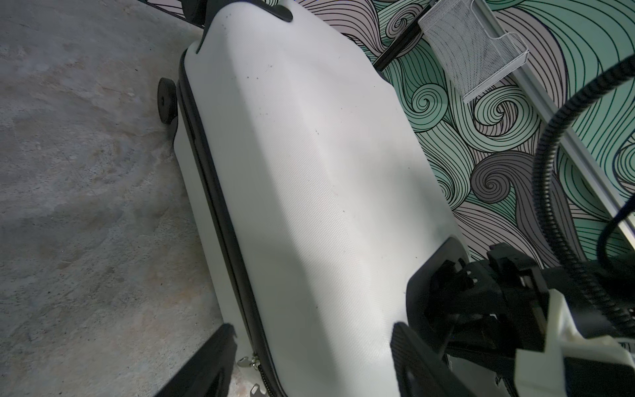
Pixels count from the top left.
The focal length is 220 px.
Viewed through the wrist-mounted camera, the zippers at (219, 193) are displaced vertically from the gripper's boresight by 14 mm up.
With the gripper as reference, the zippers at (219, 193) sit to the left.
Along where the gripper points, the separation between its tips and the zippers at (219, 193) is 97 mm.
